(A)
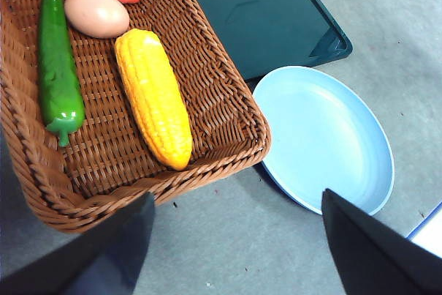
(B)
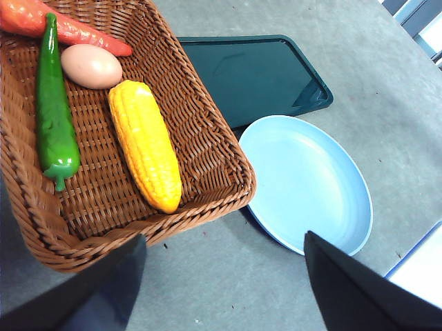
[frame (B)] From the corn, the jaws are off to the right as seen in the photo.
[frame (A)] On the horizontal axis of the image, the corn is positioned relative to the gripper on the left.
